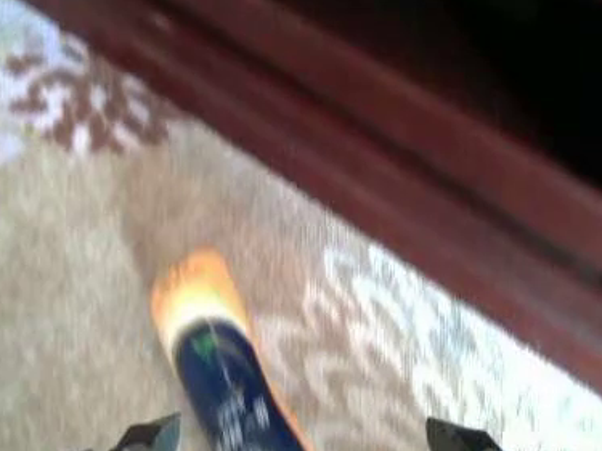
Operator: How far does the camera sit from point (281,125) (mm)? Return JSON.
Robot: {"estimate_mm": 525}
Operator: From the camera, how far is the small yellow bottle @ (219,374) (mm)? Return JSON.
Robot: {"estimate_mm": 341}
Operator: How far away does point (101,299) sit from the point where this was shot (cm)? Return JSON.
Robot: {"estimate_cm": 41.7}
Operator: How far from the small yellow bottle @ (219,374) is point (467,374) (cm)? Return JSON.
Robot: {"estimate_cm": 23.3}
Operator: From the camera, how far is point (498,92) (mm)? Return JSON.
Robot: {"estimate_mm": 473}
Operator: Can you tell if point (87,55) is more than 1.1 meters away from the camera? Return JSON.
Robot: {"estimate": false}
